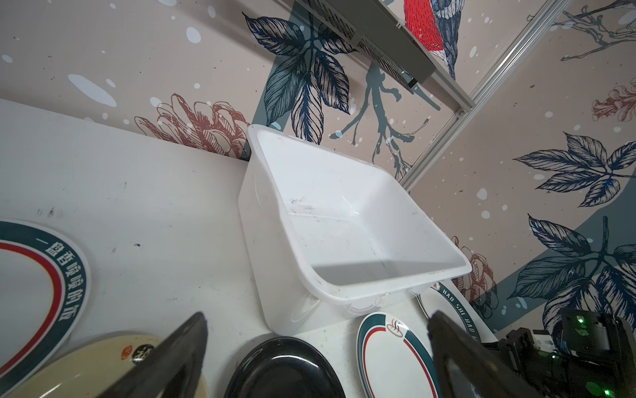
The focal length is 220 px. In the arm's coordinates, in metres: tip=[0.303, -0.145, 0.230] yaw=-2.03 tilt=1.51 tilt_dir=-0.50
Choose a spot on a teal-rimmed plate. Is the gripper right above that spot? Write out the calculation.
Teal-rimmed plate: pixel (73, 275)
Where the gripper would land: below the picture
Gap right in the picture ≈ -0.172 m
Gap up in the picture ≈ 0.108 m
Picture right, in the arm's axes = (cos(yaw), sin(yaw)) = (cos(-2.03), sin(-2.03)) = (-0.443, -0.896)
Picture up, in the arm's axes = (-sin(yaw), cos(yaw)) = (0.896, -0.443)
Move = gap right * picture right + gap up * picture up = -0.172 * (-0.443, -0.896) + 0.108 * (0.896, -0.443) = (0.173, 0.106) m
Target = tip + move = (0.303, -0.145) + (0.173, 0.106) = (0.476, -0.039) m
Distance to move = sqrt(0.173^2 + 0.106^2) = 0.203 m
Lined up (within 0.02 m)? 0.203 >= 0.02, so no
